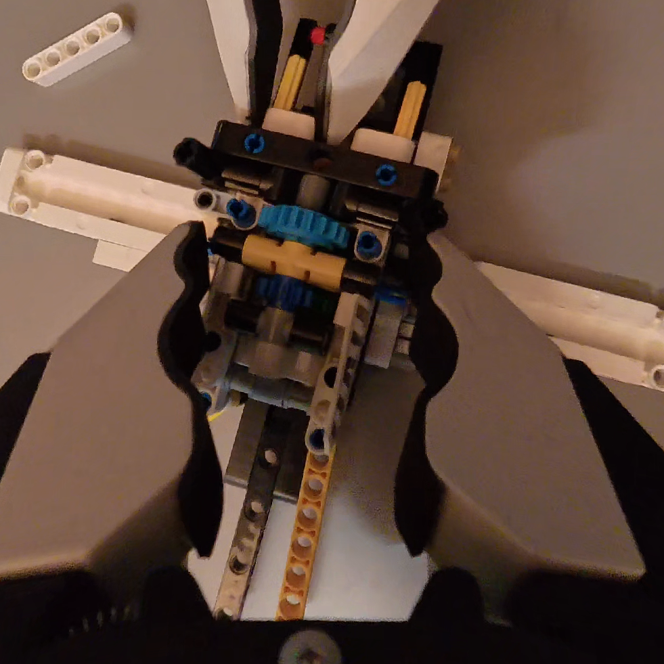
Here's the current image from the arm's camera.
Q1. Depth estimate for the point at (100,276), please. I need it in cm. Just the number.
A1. 19.1

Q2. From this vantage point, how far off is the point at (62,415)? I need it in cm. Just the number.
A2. 8.1

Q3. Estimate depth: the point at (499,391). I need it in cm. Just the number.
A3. 8.7

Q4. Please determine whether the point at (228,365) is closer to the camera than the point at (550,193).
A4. Yep.

